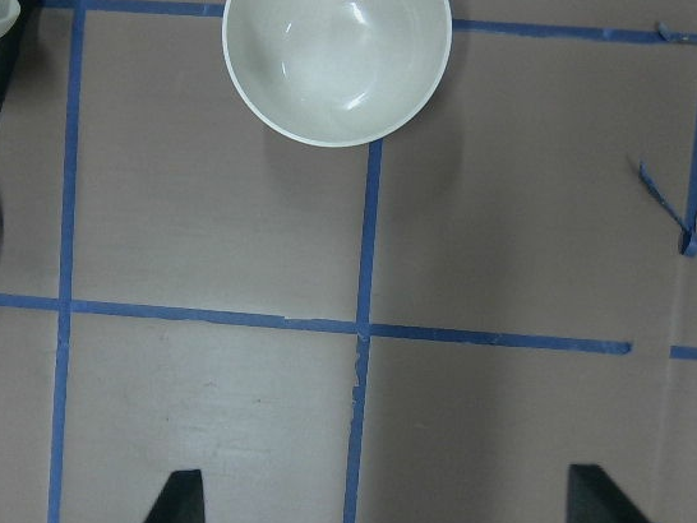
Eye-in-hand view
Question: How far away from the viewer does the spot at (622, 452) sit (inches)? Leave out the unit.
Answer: 18.5

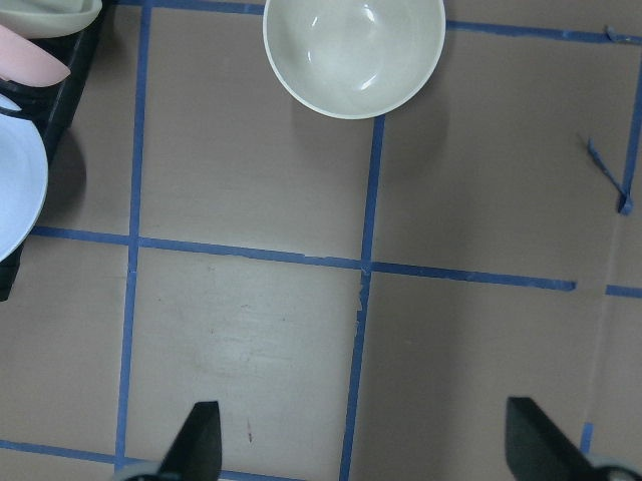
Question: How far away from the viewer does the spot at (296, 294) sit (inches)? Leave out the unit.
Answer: 18.9

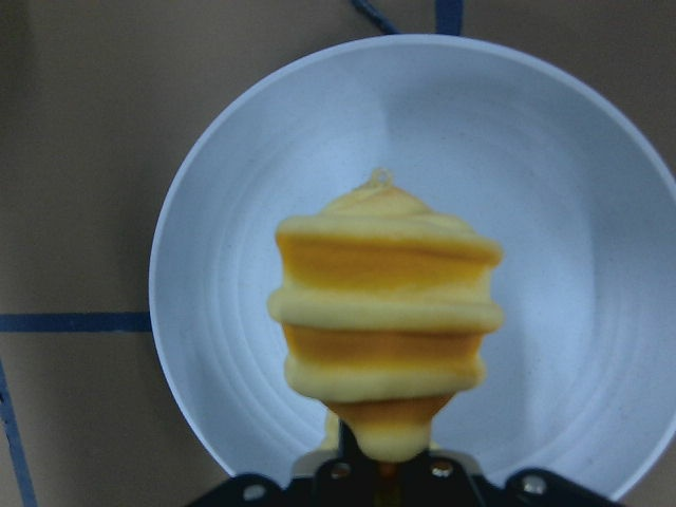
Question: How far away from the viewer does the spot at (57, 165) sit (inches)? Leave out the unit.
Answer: 8.9

